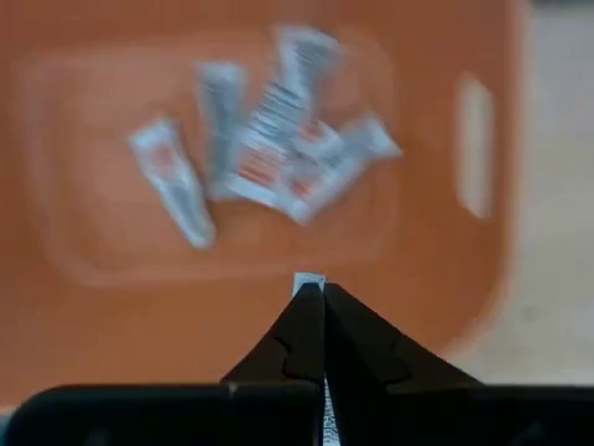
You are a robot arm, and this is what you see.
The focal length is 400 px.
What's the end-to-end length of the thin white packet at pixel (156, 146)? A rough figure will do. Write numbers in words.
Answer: Six centimetres
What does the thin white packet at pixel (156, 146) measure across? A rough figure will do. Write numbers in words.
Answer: Two centimetres
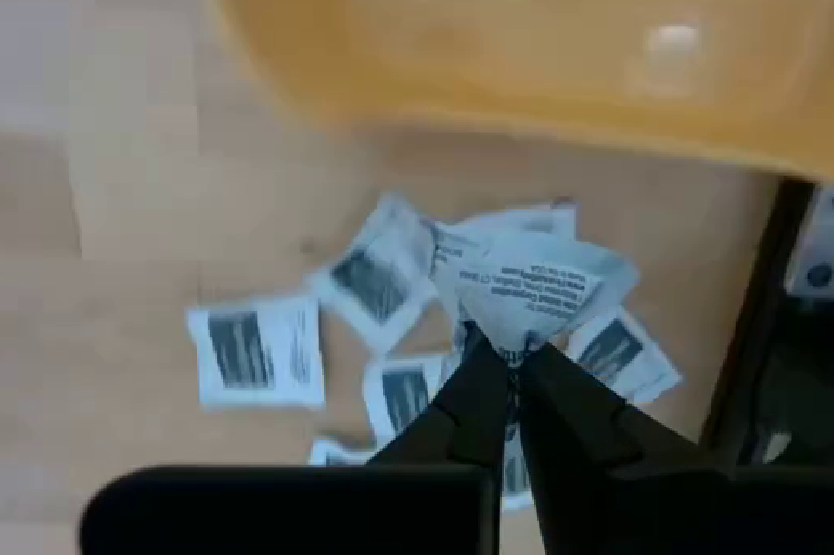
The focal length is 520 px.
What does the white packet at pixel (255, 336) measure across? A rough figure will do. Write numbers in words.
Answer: Five centimetres
